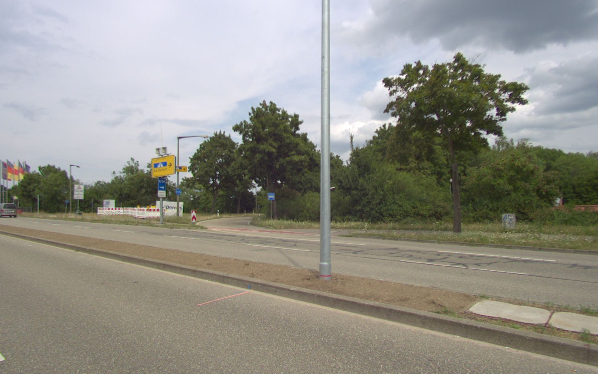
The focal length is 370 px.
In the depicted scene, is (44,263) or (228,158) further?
(228,158)

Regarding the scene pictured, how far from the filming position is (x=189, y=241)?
1514 centimetres

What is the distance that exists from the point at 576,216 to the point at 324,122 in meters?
20.4

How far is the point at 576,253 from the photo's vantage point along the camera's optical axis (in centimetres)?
1335

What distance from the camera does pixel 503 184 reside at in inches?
913

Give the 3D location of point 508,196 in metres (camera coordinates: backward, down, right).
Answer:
(-23.81, 0.61, 13.20)

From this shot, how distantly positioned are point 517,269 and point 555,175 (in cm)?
1873

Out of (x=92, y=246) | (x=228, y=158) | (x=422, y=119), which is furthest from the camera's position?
(x=228, y=158)

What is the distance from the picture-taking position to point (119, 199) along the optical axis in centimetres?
7214

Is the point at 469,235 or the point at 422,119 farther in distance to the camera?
the point at 422,119

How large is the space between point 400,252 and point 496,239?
6.61m

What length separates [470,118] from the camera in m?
16.9

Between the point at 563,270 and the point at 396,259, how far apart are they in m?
3.65

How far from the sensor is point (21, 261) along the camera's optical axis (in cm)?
930

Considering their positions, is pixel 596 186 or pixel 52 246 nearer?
pixel 52 246

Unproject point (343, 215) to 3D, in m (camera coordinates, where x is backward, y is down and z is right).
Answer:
(-31.75, 2.41, 3.85)

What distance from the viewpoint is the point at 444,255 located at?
11456mm

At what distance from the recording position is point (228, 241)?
1520cm

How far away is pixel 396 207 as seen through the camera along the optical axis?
2688 cm

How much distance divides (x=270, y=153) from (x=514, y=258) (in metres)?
23.9

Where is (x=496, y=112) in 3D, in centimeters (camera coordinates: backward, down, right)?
(-1757, -334, 918)

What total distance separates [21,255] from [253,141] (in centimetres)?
2456

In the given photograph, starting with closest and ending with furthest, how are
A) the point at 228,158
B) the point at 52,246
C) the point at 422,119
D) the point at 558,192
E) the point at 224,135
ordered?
the point at 52,246 → the point at 422,119 → the point at 558,192 → the point at 228,158 → the point at 224,135
